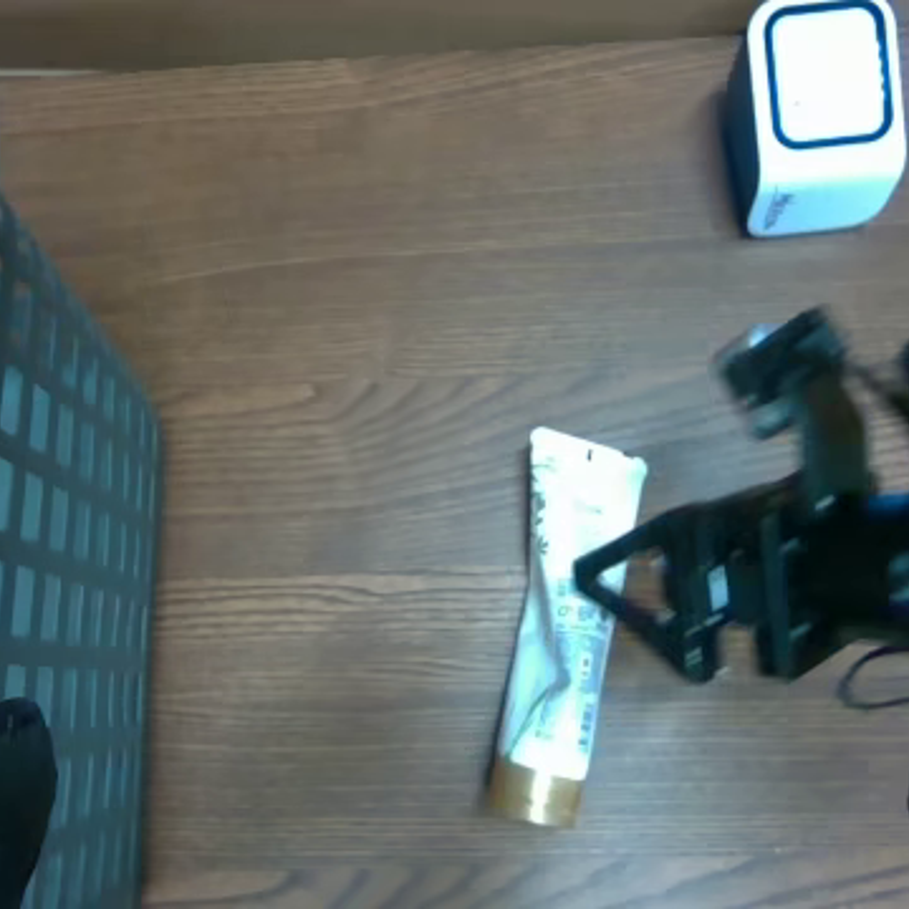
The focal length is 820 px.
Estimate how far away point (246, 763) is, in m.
0.468
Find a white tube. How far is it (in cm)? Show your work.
Position in the image: (584, 475)
Edges: (543, 824), (589, 443)
Span in pixels = sqrt((589 - 543)**2 + (824 - 443)**2) = 384 px
Physical span ~ 20.7 cm
Depth = focal length * physical span / span in pixels = 820 * 20.7 / 384 = 44.2 cm
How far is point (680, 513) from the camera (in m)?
0.303
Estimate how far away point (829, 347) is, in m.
0.306
